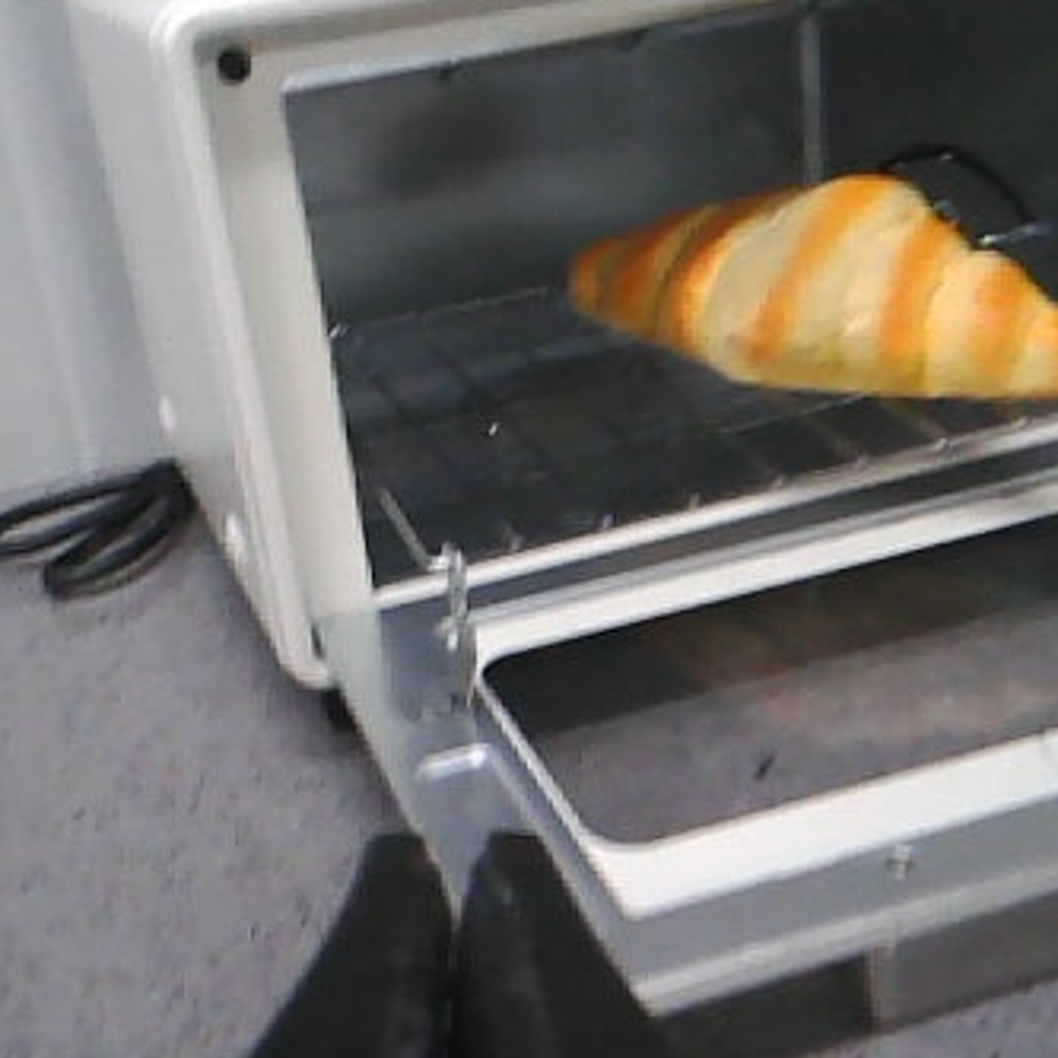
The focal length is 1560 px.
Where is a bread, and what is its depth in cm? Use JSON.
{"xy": [827, 287], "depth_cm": 41.2}
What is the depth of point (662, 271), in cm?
45.0
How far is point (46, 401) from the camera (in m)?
0.648
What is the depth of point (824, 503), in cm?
44.0
